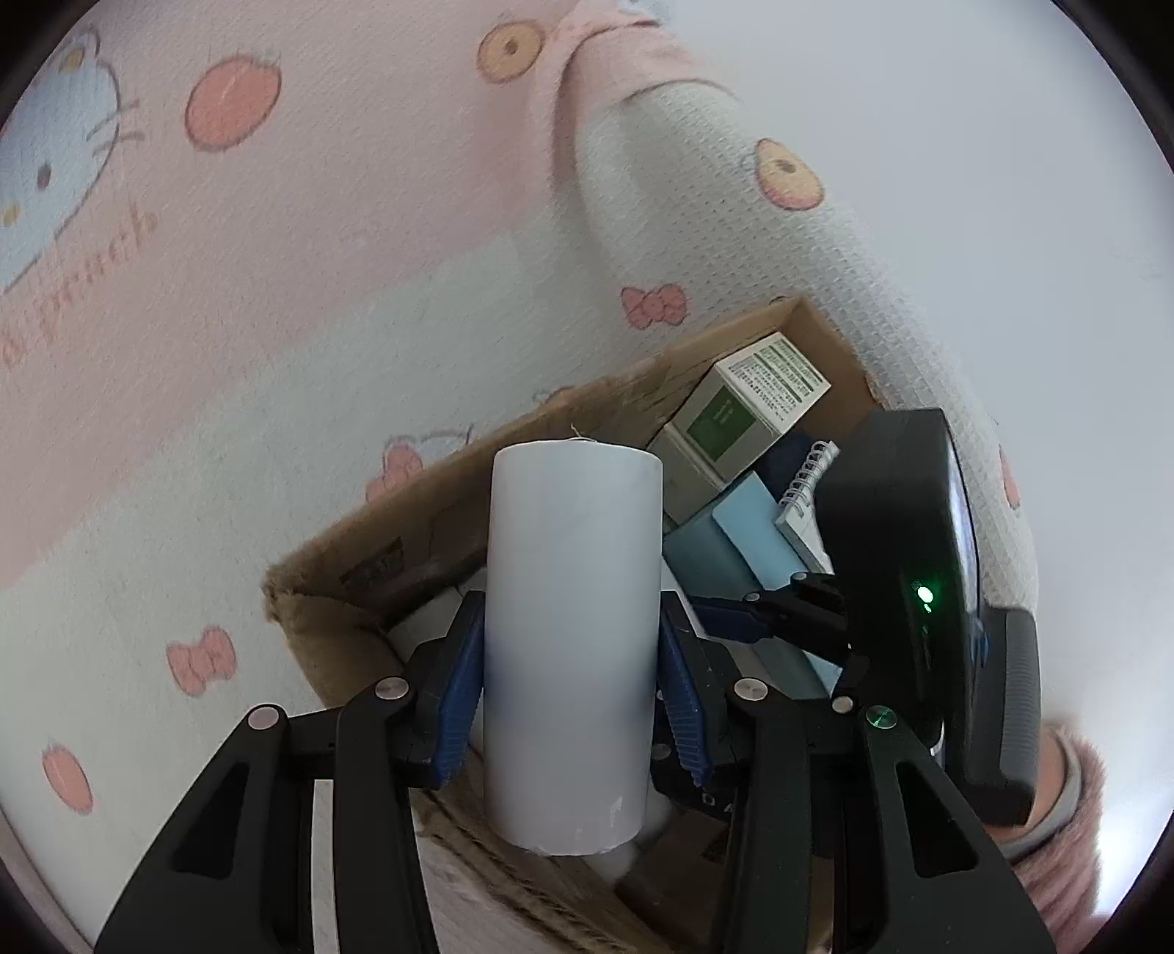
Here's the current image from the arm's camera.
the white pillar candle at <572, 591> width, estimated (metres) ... 0.04
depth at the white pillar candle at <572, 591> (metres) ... 0.10
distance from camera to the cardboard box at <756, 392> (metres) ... 0.20
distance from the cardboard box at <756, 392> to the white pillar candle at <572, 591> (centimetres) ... 15
